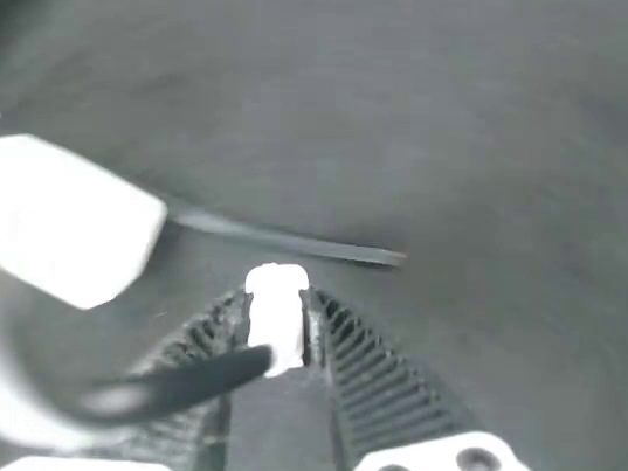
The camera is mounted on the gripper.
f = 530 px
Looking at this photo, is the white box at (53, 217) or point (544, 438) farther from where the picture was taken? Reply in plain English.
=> Point (544, 438) is further.
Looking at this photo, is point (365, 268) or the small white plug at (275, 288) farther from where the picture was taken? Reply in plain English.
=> Point (365, 268) is further.
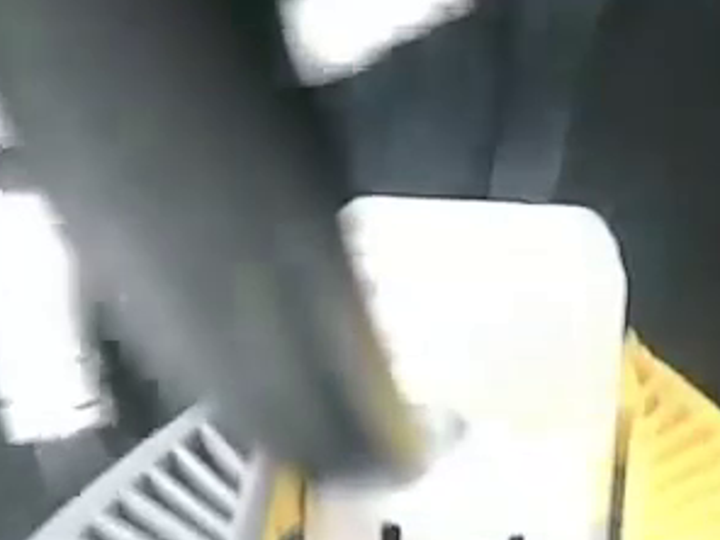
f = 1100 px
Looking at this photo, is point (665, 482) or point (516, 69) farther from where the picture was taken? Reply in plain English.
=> Point (516, 69) is further.
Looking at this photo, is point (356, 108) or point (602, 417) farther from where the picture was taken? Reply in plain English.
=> Point (356, 108) is further.
